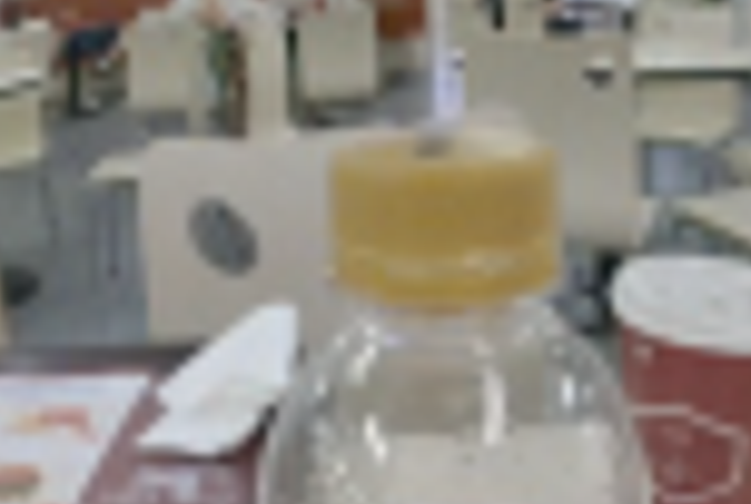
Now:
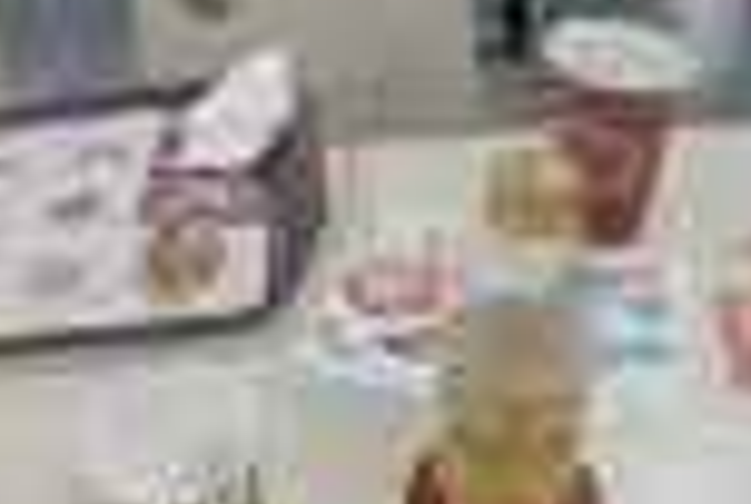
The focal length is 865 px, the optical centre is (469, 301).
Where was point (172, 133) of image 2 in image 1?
[149, 402]
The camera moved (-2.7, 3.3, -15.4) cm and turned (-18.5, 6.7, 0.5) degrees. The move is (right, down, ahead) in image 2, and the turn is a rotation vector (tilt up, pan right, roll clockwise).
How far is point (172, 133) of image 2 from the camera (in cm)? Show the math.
Same point in image 1: (149, 402)
Lens distortion: too large to triangulate
Depth by eye ≈ 63.0 cm
